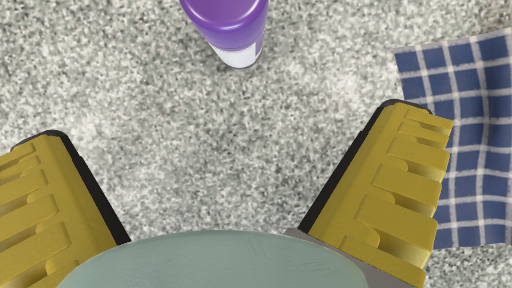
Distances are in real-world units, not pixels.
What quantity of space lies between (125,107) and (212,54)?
0.108 meters

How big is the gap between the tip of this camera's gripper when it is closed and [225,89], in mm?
201

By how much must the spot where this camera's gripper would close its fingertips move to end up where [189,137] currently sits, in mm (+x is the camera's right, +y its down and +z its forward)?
(-60, -8, 198)

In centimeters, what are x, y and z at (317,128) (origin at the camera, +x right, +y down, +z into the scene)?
(6.6, -1.7, 31.5)

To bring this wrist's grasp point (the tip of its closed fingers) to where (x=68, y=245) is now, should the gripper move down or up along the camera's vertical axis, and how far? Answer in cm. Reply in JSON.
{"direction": "down", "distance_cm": 2.2}

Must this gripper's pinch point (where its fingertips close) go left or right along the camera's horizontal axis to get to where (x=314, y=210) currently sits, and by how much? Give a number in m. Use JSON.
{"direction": "right", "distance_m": 0.026}

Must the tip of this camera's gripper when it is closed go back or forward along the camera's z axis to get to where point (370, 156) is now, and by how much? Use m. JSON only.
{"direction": "back", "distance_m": 0.036}

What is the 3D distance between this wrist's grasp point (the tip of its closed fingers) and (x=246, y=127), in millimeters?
198

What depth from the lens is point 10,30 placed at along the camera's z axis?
0.300 metres

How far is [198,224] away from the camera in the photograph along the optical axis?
33.0 cm

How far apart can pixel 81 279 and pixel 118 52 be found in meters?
0.306

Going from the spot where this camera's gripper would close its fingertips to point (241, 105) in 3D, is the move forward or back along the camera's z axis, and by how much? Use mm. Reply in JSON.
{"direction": "forward", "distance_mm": 194}

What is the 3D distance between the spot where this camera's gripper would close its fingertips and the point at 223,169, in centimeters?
20.6

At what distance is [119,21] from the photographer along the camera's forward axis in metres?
0.299

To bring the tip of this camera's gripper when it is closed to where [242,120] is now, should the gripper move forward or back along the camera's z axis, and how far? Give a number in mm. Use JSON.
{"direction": "forward", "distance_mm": 196}

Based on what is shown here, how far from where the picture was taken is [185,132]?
1.034 ft

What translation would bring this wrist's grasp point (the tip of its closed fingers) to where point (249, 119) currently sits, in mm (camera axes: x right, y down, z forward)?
(5, -27, 196)

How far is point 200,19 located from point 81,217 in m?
0.106

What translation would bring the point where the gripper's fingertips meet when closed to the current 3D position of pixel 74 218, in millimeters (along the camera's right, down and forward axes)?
(-33, 18, -46)

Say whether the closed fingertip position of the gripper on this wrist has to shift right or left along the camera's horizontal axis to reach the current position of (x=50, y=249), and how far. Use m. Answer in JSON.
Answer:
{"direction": "left", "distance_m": 0.034}
